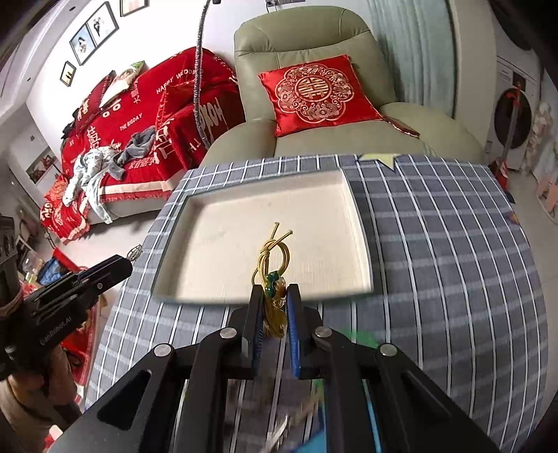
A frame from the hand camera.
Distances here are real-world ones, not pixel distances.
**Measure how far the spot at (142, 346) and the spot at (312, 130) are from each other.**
~781 mm

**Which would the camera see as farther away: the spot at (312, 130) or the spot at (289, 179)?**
the spot at (312, 130)

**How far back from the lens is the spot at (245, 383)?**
~199 mm

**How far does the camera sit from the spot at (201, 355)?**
~60 mm

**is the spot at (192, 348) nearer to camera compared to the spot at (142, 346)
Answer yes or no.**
yes

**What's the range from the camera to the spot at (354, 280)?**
~242 mm

